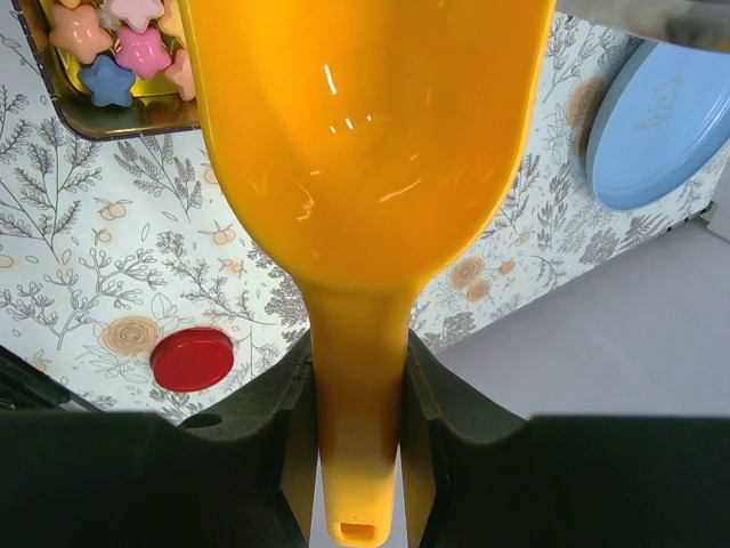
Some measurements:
Between point 366,167 and point 291,321, how much farther out is the latter?
That's about 11.9 inches.
Which is at less depth: point 459,414 or point 82,178?
Point 459,414 is nearer the lens.
From this vantage point, how far off is point 9,140?
It's roughly 8.7 inches from the lens.
Depth of point 226,364 from the viewer?
14.7 inches, roughly.
Give me the depth of point 289,454.
2.8 inches.
